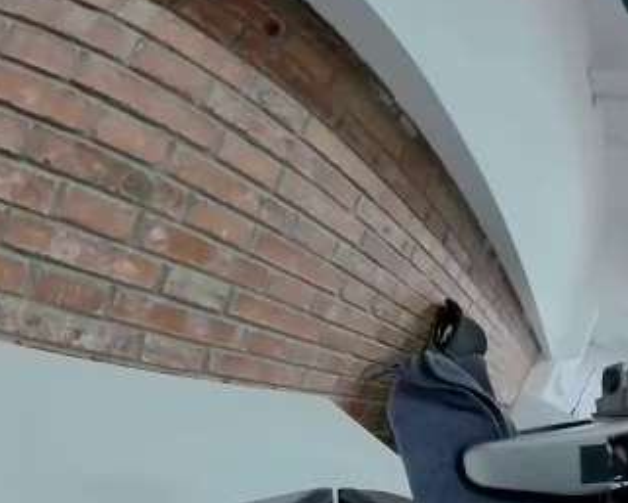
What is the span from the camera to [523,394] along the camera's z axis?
3.882ft

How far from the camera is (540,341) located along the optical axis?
6.041 feet

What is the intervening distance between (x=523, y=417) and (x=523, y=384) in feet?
4.697

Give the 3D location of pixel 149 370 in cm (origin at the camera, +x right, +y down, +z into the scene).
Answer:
(-28.7, 18.8, 44.5)

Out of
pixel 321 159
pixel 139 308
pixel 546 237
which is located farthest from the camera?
pixel 546 237

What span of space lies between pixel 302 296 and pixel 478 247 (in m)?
0.774

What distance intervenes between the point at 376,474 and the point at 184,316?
43.0 cm

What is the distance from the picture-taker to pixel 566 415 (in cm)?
97.6

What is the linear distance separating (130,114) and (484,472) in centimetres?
55.8

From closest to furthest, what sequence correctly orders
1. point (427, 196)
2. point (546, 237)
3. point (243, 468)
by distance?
point (243, 468)
point (427, 196)
point (546, 237)

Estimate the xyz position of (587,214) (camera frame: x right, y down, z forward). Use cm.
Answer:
(190.5, -40.6, 170.0)

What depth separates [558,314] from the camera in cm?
168.8

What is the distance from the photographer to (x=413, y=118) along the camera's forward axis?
2.161 ft

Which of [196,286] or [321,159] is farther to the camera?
[321,159]

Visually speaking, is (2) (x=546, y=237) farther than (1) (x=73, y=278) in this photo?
Yes

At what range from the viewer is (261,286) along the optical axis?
0.559 meters

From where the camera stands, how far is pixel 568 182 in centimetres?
123.7

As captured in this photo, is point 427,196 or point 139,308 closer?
point 139,308

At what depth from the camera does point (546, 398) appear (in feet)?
7.081

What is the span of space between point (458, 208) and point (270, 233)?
2.136 ft

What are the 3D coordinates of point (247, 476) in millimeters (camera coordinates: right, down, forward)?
(-87, 265, 283)

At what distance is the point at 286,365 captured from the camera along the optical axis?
0.614m

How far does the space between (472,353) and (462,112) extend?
0.766 metres
